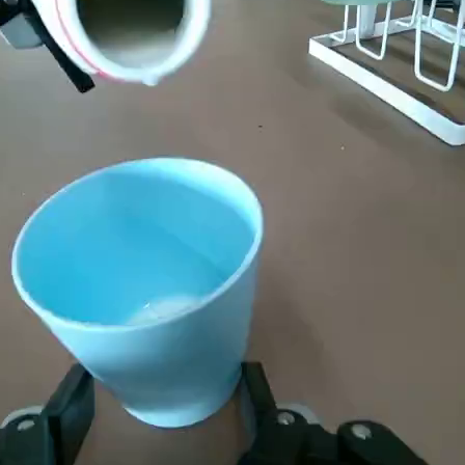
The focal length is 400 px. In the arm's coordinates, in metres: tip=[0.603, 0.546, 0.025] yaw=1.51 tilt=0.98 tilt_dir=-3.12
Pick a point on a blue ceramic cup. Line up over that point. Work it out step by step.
Blue ceramic cup: at (134, 264)
Going straight down, the gripper lands at: (177, 397)
Offset right in the image ≈ -0.011 m
Offset up in the image ≈ 0.036 m
Image right, in the arm's axes = (cos(yaw), sin(yaw)) = (cos(1.51), sin(1.51)) = (0.061, 0.998)
Image up, in the arm's axes = (-sin(yaw), cos(yaw)) = (-0.998, 0.061)
Move = offset right × image right + offset up × image up = -0.011 × (0.061, 0.998) + 0.036 × (-0.998, 0.061) = (-0.037, -0.009) m
Goal = tip + move = (0.603, 0.546) + (-0.037, -0.009) = (0.566, 0.537) m
Distance to move = √((-0.037)² + (-0.009)²) = 0.038 m
Lined up before the move (within 0.02 m)? 0.038 ≥ 0.02, so no
